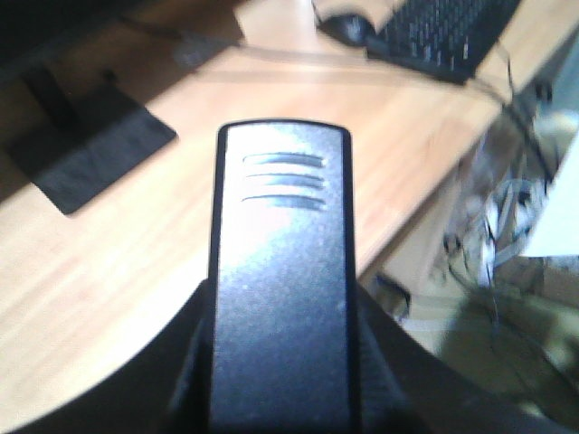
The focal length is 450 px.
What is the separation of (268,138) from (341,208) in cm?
2.3

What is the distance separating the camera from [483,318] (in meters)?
1.170

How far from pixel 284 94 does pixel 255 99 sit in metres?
0.041

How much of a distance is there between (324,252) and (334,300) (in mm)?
11

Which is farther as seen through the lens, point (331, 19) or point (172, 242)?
point (331, 19)

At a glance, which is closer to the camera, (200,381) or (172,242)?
(200,381)

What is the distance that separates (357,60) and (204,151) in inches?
10.39

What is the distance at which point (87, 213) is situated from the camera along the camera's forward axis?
535mm

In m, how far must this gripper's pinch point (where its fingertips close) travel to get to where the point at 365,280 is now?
0.371

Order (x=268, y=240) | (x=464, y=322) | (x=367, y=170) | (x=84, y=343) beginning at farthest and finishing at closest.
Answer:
(x=464, y=322) → (x=367, y=170) → (x=84, y=343) → (x=268, y=240)

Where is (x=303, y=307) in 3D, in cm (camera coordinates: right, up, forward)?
(0.5, -2.0, 8.2)

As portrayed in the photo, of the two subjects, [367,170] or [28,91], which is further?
[28,91]

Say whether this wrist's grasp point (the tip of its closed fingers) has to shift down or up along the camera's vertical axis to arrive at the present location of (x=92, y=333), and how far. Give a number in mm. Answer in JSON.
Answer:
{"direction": "down", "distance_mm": 99}

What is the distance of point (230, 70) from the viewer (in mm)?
677

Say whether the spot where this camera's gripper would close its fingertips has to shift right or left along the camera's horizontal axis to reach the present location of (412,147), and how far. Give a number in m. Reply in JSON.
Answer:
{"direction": "right", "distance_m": 0.157}

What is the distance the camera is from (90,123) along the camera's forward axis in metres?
0.632

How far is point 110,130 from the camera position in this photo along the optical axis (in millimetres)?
619

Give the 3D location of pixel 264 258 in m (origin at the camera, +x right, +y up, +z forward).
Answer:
(-0.003, -0.012, 0.091)

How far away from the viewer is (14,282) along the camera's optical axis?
49.4 centimetres

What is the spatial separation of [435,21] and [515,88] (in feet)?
0.480

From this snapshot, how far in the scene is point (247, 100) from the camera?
63.0cm

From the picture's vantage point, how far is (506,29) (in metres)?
0.642

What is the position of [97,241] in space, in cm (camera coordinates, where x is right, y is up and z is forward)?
(-20.5, -4.7, 50.7)

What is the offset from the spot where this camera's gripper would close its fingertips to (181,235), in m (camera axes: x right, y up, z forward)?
(-0.108, -0.009, 0.373)

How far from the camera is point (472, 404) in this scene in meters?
0.064

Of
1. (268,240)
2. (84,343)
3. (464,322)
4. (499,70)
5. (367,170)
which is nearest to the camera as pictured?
(268,240)

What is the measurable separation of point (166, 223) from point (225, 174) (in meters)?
0.428
